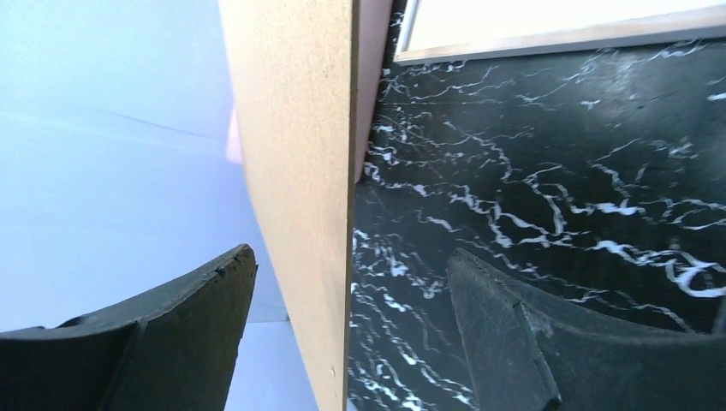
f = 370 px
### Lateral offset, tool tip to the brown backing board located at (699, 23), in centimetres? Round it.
right: 26 cm

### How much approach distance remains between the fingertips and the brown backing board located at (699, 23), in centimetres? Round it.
20 cm

